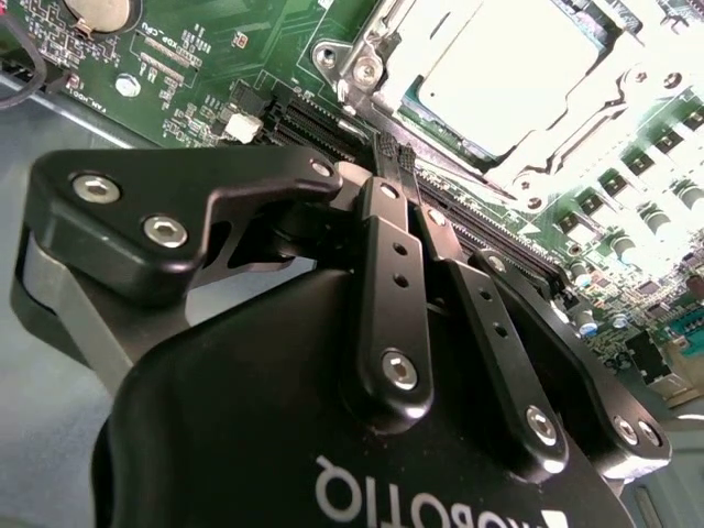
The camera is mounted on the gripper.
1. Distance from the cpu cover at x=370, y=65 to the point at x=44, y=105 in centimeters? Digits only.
11.1
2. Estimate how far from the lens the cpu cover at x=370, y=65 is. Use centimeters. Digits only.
13.4
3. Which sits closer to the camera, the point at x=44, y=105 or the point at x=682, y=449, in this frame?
point at x=44, y=105
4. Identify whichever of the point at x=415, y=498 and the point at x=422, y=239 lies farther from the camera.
point at x=422, y=239
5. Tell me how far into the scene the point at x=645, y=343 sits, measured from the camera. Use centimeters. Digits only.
20.6
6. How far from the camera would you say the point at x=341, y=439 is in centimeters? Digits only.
6.5
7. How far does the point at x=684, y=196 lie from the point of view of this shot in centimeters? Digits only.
15.9
